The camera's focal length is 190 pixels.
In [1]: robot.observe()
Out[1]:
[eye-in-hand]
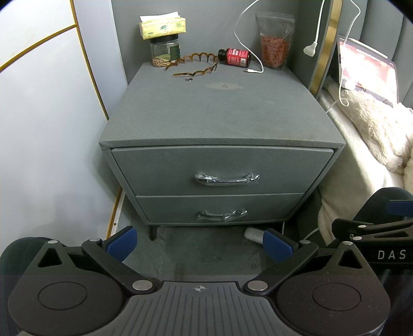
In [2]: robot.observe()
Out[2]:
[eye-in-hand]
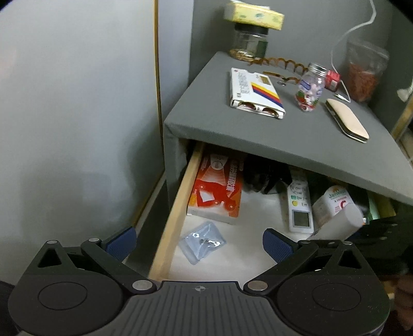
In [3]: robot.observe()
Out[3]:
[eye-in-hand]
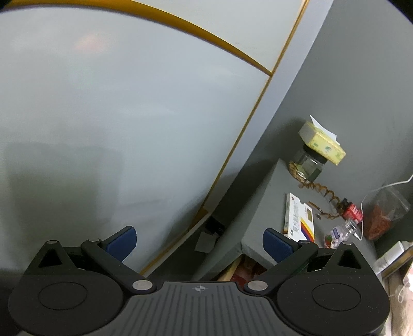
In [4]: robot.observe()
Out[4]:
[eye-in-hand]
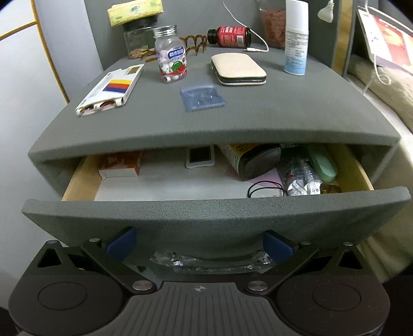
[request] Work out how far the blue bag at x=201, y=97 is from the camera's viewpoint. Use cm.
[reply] 19.1 cm.
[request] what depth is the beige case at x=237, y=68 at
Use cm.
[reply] 20.6 cm.
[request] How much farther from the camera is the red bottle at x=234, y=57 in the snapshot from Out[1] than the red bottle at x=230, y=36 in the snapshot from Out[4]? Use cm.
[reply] 13.5 cm.
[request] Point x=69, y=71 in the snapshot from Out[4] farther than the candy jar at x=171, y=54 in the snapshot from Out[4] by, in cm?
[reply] 13.9 cm.
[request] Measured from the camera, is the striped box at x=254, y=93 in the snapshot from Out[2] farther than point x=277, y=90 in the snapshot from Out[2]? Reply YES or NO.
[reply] NO.
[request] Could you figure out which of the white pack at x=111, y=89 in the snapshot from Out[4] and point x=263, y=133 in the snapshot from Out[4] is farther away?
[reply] The white pack at x=111, y=89 in the snapshot from Out[4].
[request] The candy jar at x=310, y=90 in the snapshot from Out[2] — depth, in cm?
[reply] 22.7 cm.
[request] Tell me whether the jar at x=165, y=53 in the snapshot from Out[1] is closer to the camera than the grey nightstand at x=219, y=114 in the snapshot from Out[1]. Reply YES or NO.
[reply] NO.
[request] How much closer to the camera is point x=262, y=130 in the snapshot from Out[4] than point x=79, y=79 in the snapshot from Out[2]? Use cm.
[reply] 3.8 cm.
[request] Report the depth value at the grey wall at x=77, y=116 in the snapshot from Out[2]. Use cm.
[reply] 21.9 cm.
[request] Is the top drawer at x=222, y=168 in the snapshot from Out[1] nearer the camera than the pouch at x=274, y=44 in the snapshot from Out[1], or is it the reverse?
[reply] The top drawer.
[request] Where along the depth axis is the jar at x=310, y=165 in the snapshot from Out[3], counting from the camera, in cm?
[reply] 47.2 cm.
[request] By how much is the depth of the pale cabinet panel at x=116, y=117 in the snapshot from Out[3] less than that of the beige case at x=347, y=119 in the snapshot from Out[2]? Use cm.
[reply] 9.5 cm.
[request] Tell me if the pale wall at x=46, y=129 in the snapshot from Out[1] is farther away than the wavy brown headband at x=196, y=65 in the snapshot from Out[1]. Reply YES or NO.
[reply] NO.
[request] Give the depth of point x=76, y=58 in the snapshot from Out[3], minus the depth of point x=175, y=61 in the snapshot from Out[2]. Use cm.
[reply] -36.0 cm.
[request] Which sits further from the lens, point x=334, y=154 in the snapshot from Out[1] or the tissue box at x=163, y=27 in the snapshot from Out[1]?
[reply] The tissue box at x=163, y=27 in the snapshot from Out[1].
